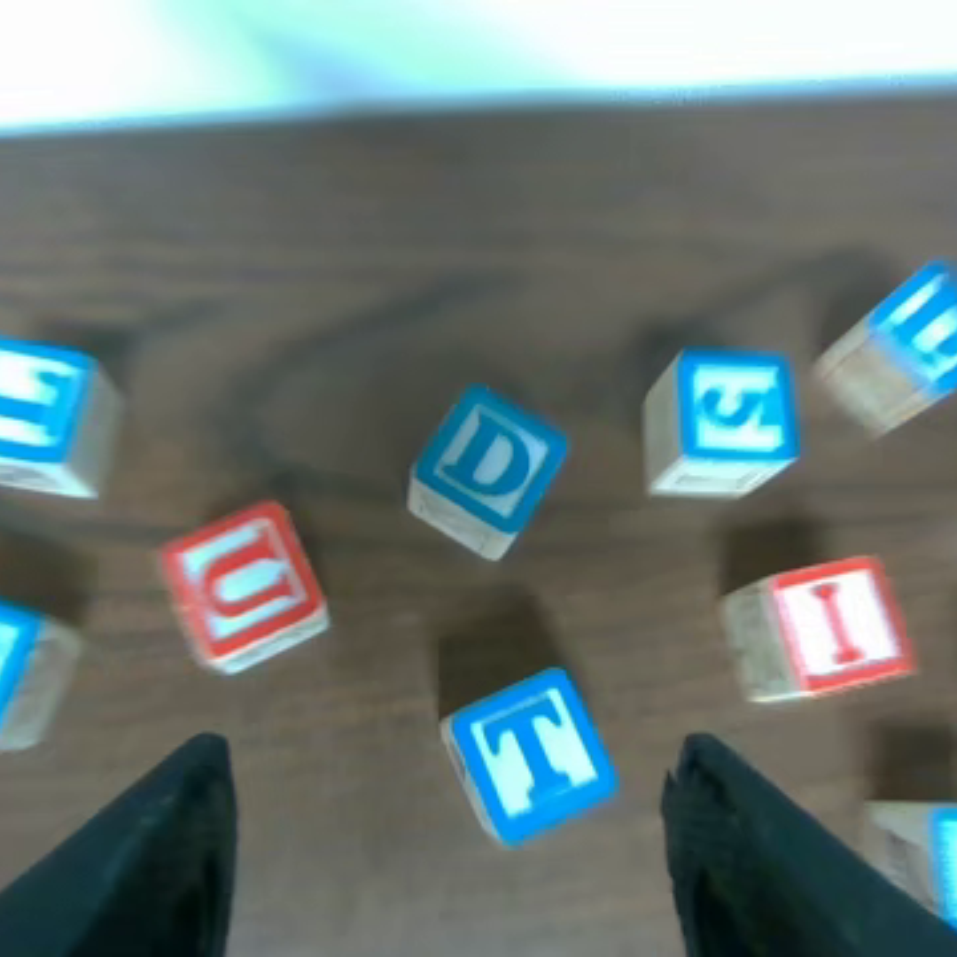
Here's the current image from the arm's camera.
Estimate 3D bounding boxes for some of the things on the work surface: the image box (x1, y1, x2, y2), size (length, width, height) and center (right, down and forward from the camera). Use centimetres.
- red letter block: [723, 558, 914, 702], [3.3, 2.9, 3.0], [8.2, 3.9, 22.1] cm
- blue letter block: [409, 385, 566, 558], [3.3, 3.0, 2.8], [0.1, 0.1, 22.4] cm
- blue letter block: [643, 351, 800, 497], [3.4, 3.2, 3.1], [6.2, -1.2, 23.4] cm

